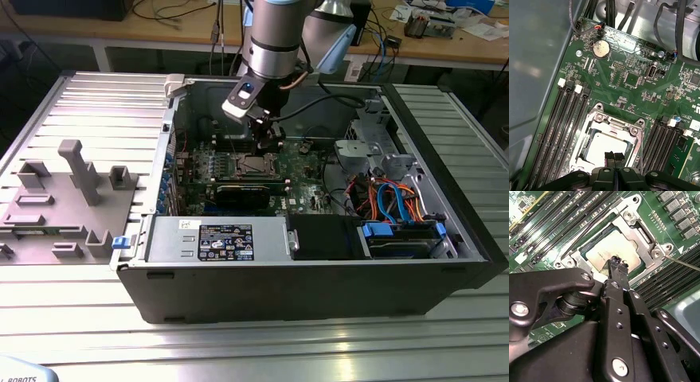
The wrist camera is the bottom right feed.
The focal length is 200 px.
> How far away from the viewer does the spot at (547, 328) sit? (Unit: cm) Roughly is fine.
23
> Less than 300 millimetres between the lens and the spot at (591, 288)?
yes
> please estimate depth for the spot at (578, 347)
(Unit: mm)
74
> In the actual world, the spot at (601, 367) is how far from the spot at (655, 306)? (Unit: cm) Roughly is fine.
17
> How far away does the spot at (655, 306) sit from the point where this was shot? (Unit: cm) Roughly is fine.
22
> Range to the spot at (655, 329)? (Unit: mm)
96
